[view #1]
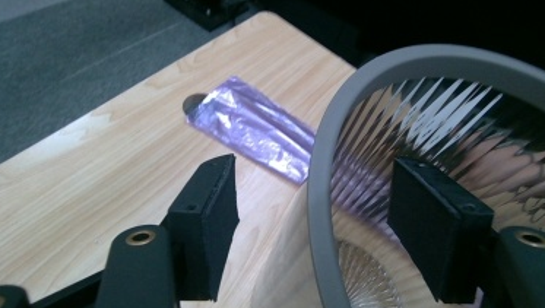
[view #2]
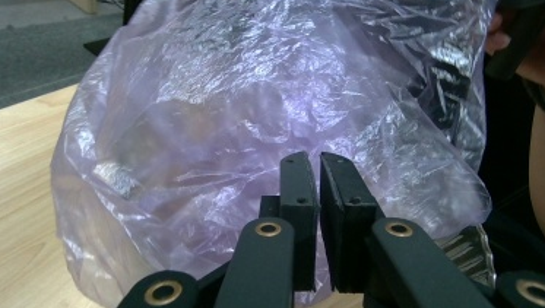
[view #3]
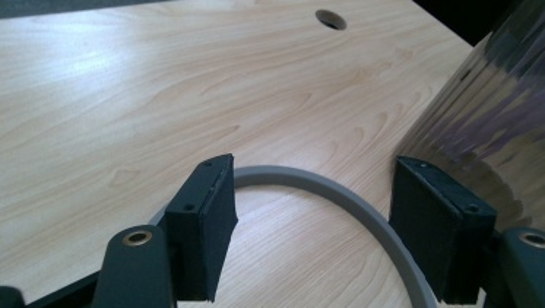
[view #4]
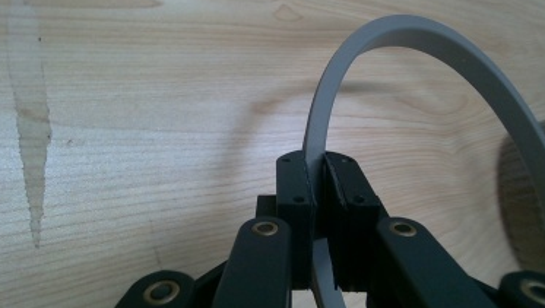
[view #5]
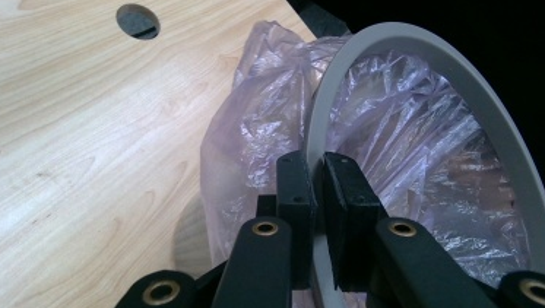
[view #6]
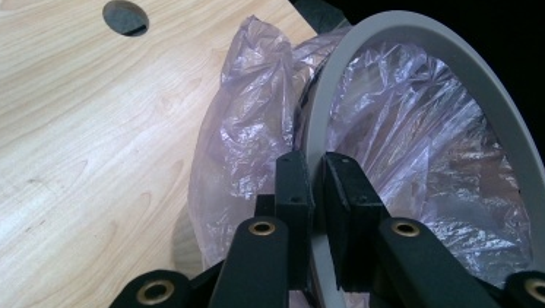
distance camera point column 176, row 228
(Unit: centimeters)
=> Around 33.4 centimeters.
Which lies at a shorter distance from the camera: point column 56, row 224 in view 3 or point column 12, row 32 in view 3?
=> Point column 56, row 224 in view 3, by the look of it.
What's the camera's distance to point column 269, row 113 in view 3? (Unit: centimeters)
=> The depth is 30.4 centimeters.
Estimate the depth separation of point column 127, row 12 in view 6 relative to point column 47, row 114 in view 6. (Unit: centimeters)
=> Close to 7.4 centimeters.
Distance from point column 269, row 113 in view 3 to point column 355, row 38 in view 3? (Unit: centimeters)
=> I get 21.9 centimeters.
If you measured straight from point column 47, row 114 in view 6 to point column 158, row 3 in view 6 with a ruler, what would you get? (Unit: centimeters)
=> About 19.4 centimeters.
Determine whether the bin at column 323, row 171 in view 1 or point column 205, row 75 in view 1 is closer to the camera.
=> The bin at column 323, row 171 in view 1, it seems.
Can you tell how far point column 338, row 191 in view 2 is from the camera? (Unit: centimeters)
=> Depth: 8.1 centimeters.
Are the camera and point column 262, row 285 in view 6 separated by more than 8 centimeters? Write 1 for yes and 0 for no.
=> 0
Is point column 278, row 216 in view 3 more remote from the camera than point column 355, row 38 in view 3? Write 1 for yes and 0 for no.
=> 0
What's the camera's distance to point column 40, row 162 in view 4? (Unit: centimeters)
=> That's 11.3 centimeters.
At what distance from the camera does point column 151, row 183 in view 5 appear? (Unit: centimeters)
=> Around 34.2 centimeters.
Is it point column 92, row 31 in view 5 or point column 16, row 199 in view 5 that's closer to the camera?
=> It looks like point column 16, row 199 in view 5 is nearer.
